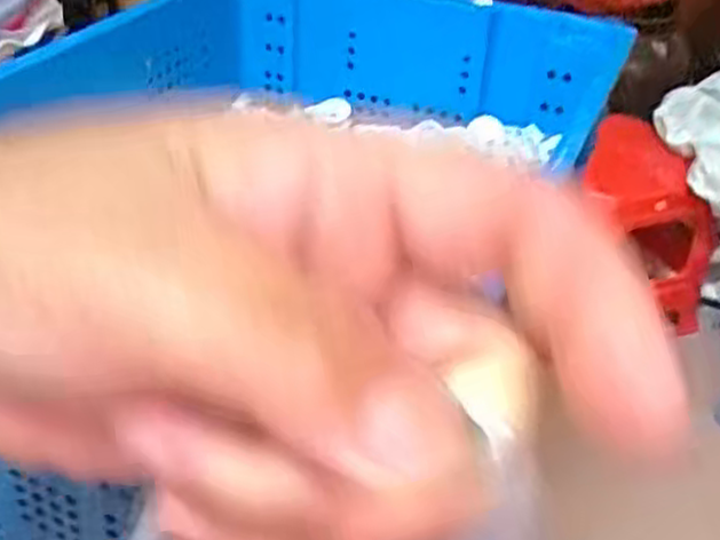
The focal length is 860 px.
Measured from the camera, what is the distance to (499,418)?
135mm

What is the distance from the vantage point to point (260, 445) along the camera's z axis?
129mm

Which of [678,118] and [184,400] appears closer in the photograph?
[184,400]

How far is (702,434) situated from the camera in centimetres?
127.7

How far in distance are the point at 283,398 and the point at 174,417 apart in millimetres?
20

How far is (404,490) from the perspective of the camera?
12.1cm

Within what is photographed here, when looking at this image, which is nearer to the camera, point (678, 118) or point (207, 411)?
point (207, 411)

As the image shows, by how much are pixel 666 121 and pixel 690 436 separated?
0.469 metres

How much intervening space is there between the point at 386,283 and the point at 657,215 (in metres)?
1.220

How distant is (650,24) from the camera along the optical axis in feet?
5.083

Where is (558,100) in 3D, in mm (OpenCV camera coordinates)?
(179, -153, 818)

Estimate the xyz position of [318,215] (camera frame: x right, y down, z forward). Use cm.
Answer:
(-0.7, -0.8, 13.6)

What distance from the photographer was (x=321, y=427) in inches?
4.75

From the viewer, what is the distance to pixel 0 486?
0.542 m

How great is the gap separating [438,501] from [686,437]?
128.7 centimetres

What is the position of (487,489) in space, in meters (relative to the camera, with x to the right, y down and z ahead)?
(0.018, 0.032, 0.126)

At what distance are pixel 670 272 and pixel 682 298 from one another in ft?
0.212

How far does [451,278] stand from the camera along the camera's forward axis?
0.457ft

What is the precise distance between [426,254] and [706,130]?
1.291 m

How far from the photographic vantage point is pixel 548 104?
82.0cm
